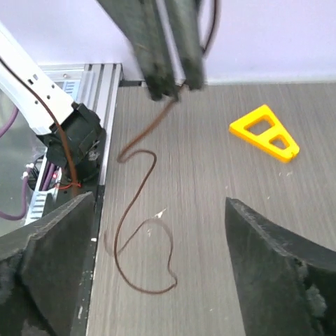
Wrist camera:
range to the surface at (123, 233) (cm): 49.5
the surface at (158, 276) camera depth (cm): 45.4
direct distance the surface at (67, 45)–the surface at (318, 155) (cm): 59.1
